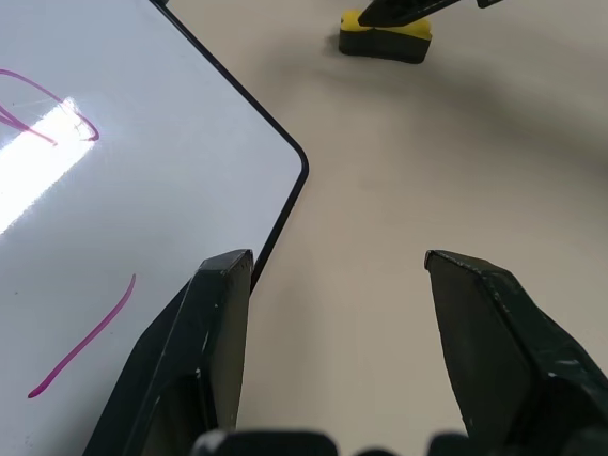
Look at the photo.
Q1. What distance separates point [152, 73] from the camera? Measure in m. Format: JSON
A1. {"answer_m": 0.177}

Q2. How much farther than point [65, 240] is point [294, 136] from the camera? Measure in m. Format: JSON
A2. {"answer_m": 0.120}

Q3. Tell me how far into the scene point [461, 291] sits, measured from the camera. Measure in m. Format: JSON
A3. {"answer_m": 0.083}

Q4. Tell me the distance from the camera to point [140, 190]. Measure in m. Format: JSON
A4. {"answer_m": 0.154}

